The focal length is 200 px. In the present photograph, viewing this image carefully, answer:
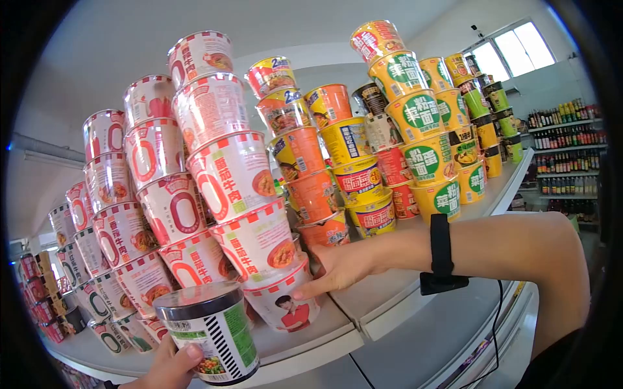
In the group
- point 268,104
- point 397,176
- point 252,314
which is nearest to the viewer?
point 252,314

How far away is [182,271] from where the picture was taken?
10.89 inches

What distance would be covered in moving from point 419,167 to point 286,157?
318 mm

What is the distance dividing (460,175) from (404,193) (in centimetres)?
18.7

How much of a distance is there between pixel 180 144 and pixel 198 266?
0.726 ft

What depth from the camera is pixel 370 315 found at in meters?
0.230

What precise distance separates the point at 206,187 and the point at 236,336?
7.72 inches

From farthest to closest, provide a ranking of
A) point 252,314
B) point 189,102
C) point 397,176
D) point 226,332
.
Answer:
point 397,176 > point 252,314 > point 189,102 > point 226,332

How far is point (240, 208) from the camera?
0.251 m

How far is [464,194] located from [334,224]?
39.5cm

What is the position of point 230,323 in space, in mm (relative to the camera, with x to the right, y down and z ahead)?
(-80, 128, 163)

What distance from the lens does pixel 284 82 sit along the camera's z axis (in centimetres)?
44.7

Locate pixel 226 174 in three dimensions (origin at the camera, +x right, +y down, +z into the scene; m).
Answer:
(-0.107, -0.031, 0.243)

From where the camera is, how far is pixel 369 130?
0.575m

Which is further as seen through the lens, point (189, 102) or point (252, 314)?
point (252, 314)

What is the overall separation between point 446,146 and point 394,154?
0.576ft

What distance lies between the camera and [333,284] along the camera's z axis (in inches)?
9.88

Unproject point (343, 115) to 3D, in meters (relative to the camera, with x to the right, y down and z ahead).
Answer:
(0.091, -0.219, 0.494)

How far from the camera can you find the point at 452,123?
0.411m

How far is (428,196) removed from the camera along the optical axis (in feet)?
1.365

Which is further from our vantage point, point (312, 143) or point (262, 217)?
point (312, 143)

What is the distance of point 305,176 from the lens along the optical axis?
0.466 meters
